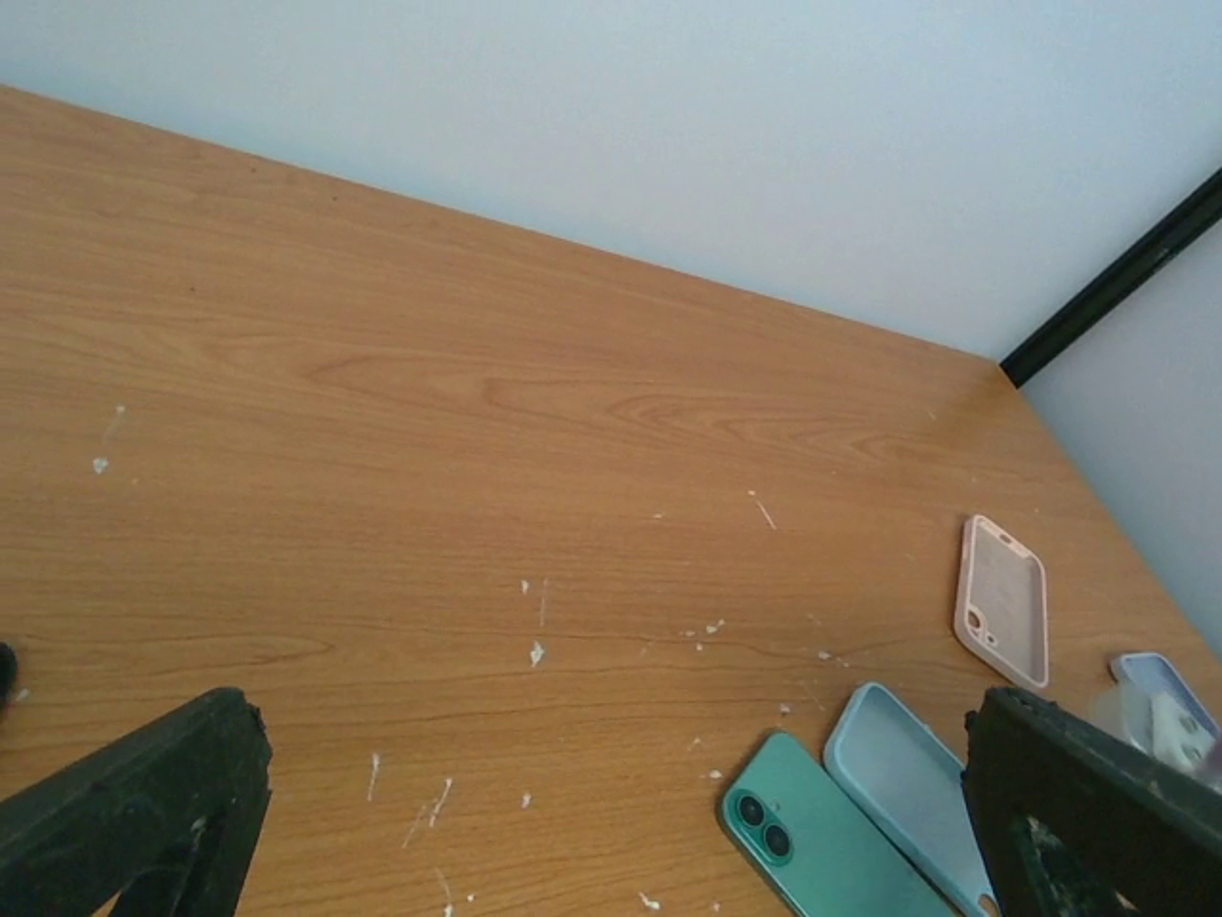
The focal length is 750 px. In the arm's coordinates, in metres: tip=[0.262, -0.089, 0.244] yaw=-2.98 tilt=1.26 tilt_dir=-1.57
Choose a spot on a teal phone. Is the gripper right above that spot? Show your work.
Teal phone: pixel (823, 851)
Spot straight below the gripper: below the picture
Offset right in the picture ≈ 0.229 m
Offset up in the picture ≈ 0.083 m
Picture right, in the arm's axes = (cos(yaw), sin(yaw)) = (cos(-2.98), sin(-2.98)) = (-0.987, -0.161)
Picture up, in the arm's axes = (-sin(yaw), cos(yaw)) = (0.161, -0.987)
Move = offset right · picture right + offset up · picture up = 0.229 · (-0.987, -0.161) + 0.083 · (0.161, -0.987) = (-0.213, -0.119) m
New position = tip + move = (0.262, -0.089) + (-0.213, -0.119) = (0.049, -0.208) m
Distance to move = √((-0.213)² + (-0.119)²) = 0.244 m
Lined up (within 0.02 m)? 0.244 ≥ 0.02, so no
